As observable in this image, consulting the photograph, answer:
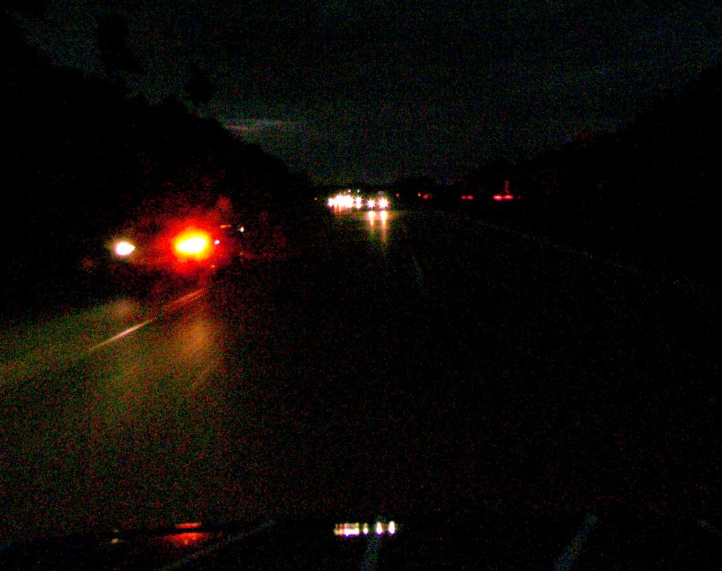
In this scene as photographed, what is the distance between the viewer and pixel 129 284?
12681 millimetres

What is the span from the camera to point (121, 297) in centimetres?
1145

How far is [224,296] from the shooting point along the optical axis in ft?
36.3

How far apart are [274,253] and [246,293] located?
760 cm

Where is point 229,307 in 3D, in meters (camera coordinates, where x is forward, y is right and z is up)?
(9.94, -1.99, -0.31)

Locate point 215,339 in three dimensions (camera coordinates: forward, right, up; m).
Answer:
(7.77, -1.71, -0.62)

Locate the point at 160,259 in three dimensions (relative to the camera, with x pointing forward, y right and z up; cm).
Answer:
(1197, -370, 54)

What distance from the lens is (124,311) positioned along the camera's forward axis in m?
9.99

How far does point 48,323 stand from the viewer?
926 cm

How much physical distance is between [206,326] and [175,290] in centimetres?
381

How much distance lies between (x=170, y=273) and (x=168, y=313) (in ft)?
8.47

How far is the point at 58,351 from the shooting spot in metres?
7.50

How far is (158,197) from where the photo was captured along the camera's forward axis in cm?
6151

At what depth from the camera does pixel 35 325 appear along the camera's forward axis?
9.12 metres

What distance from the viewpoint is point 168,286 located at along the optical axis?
12548 millimetres

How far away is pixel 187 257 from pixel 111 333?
12.6ft
